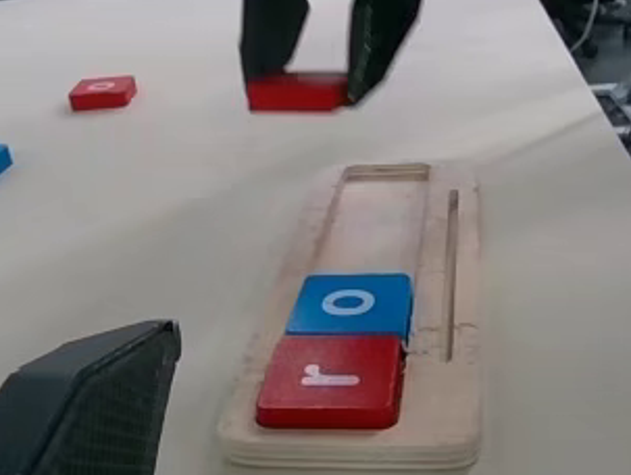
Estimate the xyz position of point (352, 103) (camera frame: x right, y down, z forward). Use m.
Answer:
(0.014, -0.049, 0.304)

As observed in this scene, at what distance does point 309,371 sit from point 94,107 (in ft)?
1.037

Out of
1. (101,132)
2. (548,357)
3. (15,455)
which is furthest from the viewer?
(101,132)

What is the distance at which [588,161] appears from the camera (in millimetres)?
323

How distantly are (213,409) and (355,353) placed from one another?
0.044m

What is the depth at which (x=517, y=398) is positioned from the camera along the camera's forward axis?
20.3cm

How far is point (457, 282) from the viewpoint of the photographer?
0.227 meters

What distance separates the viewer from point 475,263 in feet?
0.785

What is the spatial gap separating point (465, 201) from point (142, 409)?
206mm

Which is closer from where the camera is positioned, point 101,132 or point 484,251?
point 484,251

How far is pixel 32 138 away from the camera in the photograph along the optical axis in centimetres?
42.9

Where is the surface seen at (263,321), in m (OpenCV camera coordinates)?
(-0.014, 0.023, 0.225)

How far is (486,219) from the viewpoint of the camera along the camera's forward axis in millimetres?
294

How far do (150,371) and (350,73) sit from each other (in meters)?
0.218

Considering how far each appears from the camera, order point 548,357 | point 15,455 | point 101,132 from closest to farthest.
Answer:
1. point 15,455
2. point 548,357
3. point 101,132

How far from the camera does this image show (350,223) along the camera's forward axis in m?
0.279

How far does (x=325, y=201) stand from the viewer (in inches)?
11.31

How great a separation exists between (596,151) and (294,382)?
20.0 cm

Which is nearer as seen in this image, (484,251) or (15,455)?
(15,455)

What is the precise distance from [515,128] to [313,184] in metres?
0.102

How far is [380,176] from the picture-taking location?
29.5cm

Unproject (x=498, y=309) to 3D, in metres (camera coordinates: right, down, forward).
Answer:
(0.055, 0.022, 0.243)
